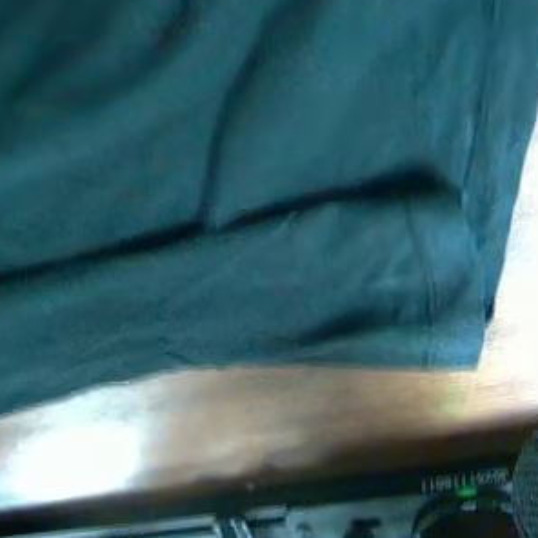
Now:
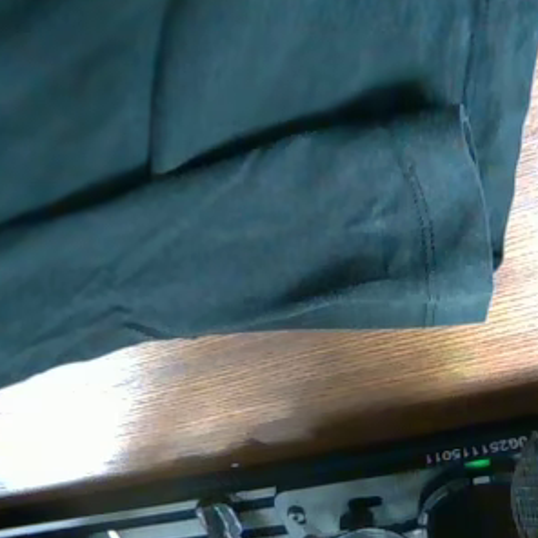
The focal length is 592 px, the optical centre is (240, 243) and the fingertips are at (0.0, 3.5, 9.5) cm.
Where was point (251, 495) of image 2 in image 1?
[264, 514]
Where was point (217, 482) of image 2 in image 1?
[234, 499]
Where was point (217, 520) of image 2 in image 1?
[231, 534]
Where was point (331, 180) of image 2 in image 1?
[354, 242]
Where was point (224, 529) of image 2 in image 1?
out of view
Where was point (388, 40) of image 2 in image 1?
[406, 132]
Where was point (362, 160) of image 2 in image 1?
[381, 228]
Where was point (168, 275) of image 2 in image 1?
[209, 312]
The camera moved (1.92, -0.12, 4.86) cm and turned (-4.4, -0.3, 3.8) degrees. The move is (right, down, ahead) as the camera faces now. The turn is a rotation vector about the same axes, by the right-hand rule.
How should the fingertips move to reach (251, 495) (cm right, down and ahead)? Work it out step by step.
Same point in image 1: (264, 514)
Lens distortion: small
With the camera's turn undone = (264, 514) rotated by (4.4, 0.3, -3.8) degrees = (282, 459)
Parallax in y = 459 - 495 = -36 px
Pixels from centre = 459 - 243 = 216 px
Depth = (focal length * move down - pixels from centre * move ahead) / parallax = (592 * (-0.12) - 216 * 4.86) / (-36) = (-71.04 - 1049.76) / (-36) = -1120.8 / (-36) = 31.1 cm
Right of the camera = (x - centre x) * depth / focal length = (251 - 240) * 31.1 / 592 = 0.6 cm
Down from the camera = (y - centre y) * depth / focal length = (495 - 243) * 31.1 / 592 = 13.2 cm
Offset = (right, down, depth) - fingertips = (0.6, 13.2, 31.1) - (0.0, 3.5, 9.5) = (0.6, 9.7, 21.6) cm
Between the fingers? no
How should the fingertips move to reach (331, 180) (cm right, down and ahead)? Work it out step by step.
Same point in image 1: (354, 242)
Lens distortion: small
With the camera's turn undone = (354, 242) rotated by (4.4, 0.3, -3.8) degrees = (356, 189)
Parallax in x = 356 - 331 = 25 px
Pixels from centre = 356 - 240 = 116 px
Depth = (focal length * move right - pixels from centre * move ahead) / parallax = (592 * 1.92 - 116 * 4.86) / 25 = (1136.64 - 563.76) / 25 = 572.88 / 25 = 22.9 cm
Right of the camera = (x - centre x) * depth / focal length = (331 - 240) * 22.9 / 592 = 3.5 cm
Down from the camera = (y - centre y) * depth / focal length = (180 - 243) * 22.9 / 592 = -2.4 cm
Offset = (right, down, depth) - fingertips = (3.5, -2.4, 22.9) - (0.0, 3.5, 9.5) = (3.5, -5.9, 13.4) cm
Between the fingers? no
